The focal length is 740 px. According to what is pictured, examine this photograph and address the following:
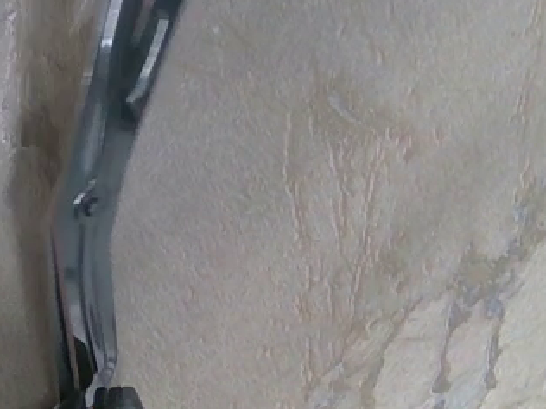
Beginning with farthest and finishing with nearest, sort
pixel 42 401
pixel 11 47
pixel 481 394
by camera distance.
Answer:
1. pixel 481 394
2. pixel 42 401
3. pixel 11 47

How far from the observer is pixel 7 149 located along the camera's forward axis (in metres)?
0.121

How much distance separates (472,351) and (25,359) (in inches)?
5.15

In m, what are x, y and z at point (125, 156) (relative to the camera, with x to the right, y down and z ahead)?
(-0.027, -0.009, 0.131)

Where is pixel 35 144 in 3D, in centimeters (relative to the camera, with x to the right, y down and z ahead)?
(-4.1, -1.0, 12.3)

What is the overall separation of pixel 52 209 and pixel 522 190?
125 millimetres

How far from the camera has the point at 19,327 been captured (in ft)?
0.435

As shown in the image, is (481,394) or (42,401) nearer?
(42,401)

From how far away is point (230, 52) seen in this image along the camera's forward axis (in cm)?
14.0

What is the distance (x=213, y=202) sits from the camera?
0.487 feet

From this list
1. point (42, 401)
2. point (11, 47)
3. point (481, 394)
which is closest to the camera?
point (11, 47)

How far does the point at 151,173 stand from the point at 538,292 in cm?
13.2

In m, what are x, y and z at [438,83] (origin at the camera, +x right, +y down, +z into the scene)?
(0.034, -0.026, 0.172)

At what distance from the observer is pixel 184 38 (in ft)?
0.436

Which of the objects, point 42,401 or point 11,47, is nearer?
point 11,47

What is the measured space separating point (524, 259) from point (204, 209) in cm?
10.5

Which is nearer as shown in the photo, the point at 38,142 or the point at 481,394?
the point at 38,142

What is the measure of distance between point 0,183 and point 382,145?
3.32 inches

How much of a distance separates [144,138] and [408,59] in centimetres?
6.2

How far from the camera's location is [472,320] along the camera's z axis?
211 mm

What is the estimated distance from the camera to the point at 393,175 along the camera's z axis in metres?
0.175

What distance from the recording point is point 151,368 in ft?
0.505

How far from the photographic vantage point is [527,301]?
0.222 meters
